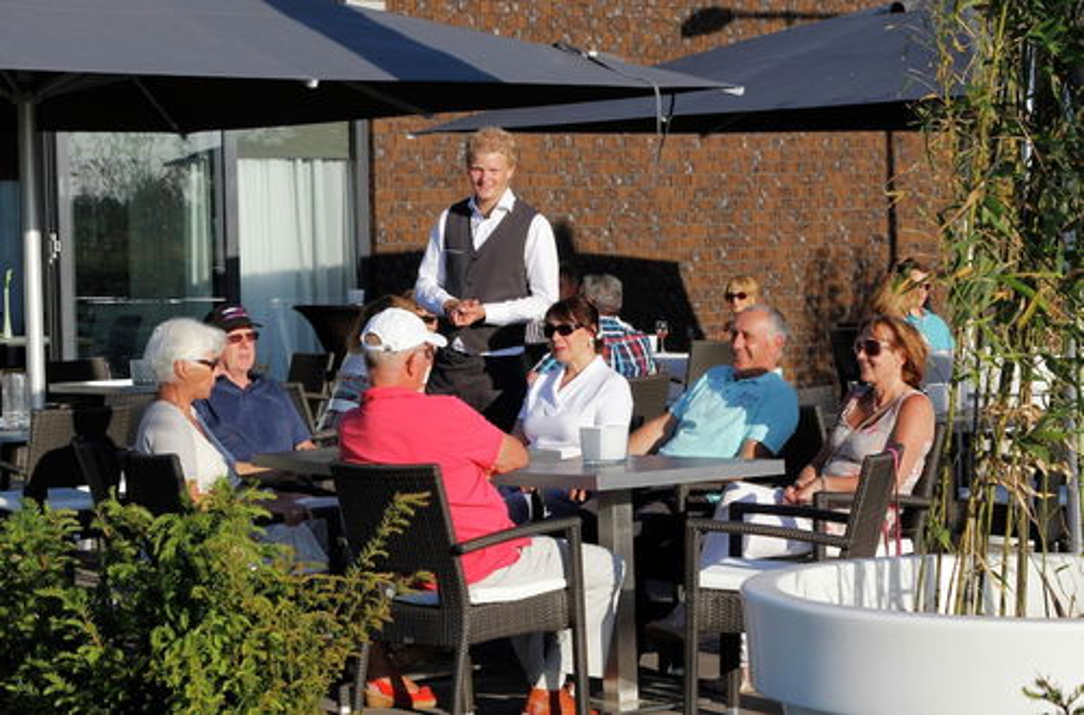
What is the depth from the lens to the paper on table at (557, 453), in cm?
1145.3
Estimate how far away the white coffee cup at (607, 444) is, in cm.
1064.3
